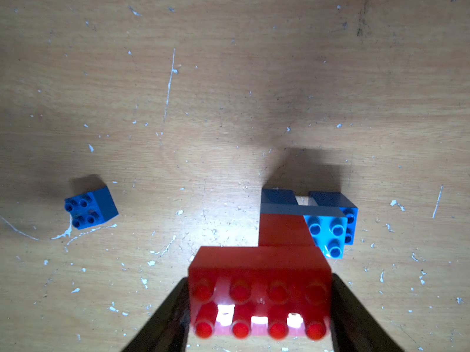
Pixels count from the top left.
The gripper needs to line up with the small dark blue lego brick near <91, 208>; what side-to-side move does that take?
1) right by 15.8 centimetres
2) left by 15.8 centimetres
2
How far away along the pointing direction is the small dark blue lego brick near <91, 208> from the gripper fingertips?
1) 4.9 centimetres
2) 9.4 centimetres
2
